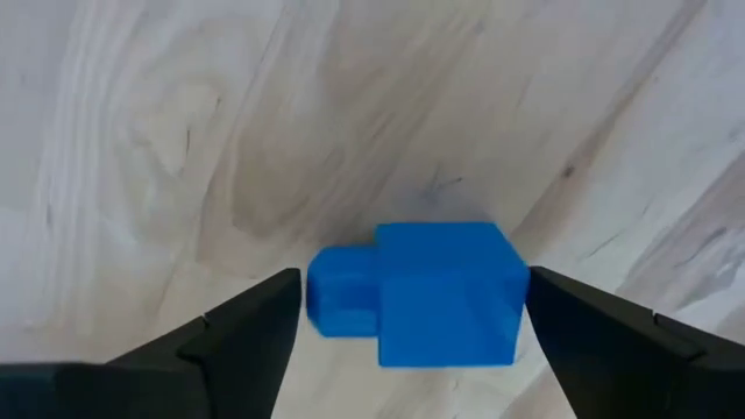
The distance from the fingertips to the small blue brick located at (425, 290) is 13 mm.
